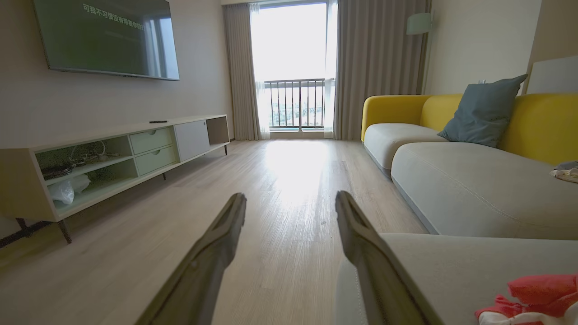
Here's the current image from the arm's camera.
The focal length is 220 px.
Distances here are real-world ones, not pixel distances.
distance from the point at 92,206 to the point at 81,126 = 0.54 meters
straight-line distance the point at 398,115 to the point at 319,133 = 1.30 meters
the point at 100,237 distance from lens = 1.16 meters
